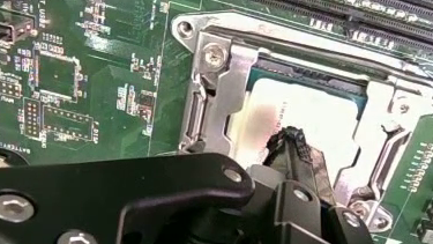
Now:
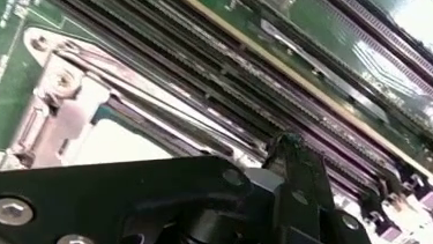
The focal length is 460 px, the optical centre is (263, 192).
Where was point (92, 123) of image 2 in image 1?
[248, 89]
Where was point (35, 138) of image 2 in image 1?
[200, 125]
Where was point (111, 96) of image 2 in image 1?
[259, 56]
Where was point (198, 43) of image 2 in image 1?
out of view
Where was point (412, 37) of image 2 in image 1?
out of view
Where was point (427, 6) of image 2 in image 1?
out of view
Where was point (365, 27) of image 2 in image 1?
out of view
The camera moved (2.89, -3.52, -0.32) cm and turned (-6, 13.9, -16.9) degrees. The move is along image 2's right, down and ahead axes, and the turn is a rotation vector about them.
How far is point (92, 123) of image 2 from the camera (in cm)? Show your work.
Same point in image 1: (248, 89)
Lens distortion: small
Corrected for the turn = (248, 89) rotated by (6, -13.9, 16.9) degrees = (173, 17)
Shift in y = 17 - 123 = -106 px
Pixels from centre = 17 - 192 = -175 px
Depth = (focal length · move down - pixels from centre · move ahead) / shift = (460 · (-3.52) - (-175) · (-0.32)) / (-106) = (-1619.2 - 56) / (-106) = -1675.2 / (-106) = 15.8 cm
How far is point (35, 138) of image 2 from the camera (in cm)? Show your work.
Same point in image 1: (200, 125)
Lens distortion: small
Corrected for the turn = (200, 125) rotated by (6, -13.9, 16.9) degrees = (111, 35)
Shift in y = 35 - 138 = -103 px
Pixels from centre = 35 - 192 = -157 px
Depth = (focal length · move down - pixels from centre · move ahead) / shift = (460 · (-3.52) - (-157) · (-0.32)) / (-103) = (-1619.2 - 50.24) / (-103) = -1669.44 / (-103) = 16.2 cm
